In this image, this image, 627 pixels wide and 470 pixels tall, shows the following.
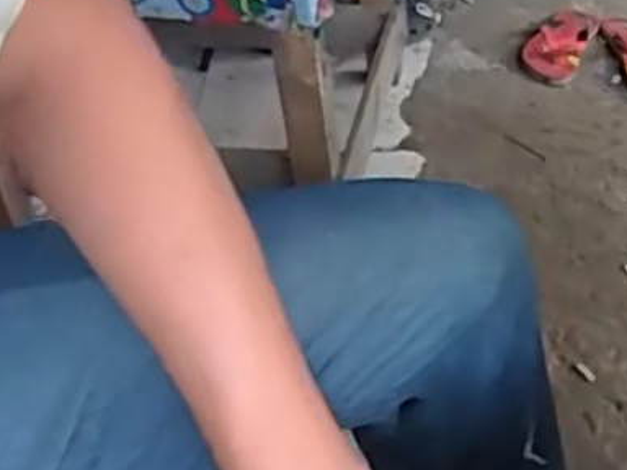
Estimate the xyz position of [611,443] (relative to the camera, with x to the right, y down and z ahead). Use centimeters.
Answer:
(35.8, 25.3, 117.3)

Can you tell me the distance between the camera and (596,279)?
1.36 m

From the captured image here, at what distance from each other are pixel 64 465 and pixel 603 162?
1.19 metres

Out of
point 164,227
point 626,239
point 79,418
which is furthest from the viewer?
point 626,239

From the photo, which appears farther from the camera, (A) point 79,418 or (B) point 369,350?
(B) point 369,350

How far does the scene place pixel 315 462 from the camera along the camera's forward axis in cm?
44.2

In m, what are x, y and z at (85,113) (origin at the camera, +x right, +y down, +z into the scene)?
(-0.090, -0.050, 0.424)

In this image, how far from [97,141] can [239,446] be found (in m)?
0.14

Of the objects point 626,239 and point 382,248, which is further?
point 626,239

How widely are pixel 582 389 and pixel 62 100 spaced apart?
37.06 inches

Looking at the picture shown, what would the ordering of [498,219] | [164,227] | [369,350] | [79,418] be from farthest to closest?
[498,219] → [369,350] → [79,418] → [164,227]

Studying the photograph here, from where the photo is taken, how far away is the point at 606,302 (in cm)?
133.0

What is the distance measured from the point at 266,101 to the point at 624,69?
62.7 centimetres

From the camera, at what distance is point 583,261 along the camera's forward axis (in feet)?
4.54

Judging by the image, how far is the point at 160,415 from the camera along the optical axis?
0.54 metres

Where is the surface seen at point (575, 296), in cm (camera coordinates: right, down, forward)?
(36.0, 8.6, 133.9)

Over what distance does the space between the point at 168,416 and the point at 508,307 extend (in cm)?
22.5

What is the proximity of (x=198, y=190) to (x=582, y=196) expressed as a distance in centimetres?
113.3

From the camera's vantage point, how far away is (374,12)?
149.2 cm

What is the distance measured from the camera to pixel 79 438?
0.52 metres

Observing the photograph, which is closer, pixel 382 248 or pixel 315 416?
pixel 315 416

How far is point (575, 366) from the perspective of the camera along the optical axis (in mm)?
1246

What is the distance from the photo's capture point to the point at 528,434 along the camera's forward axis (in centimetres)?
76.7
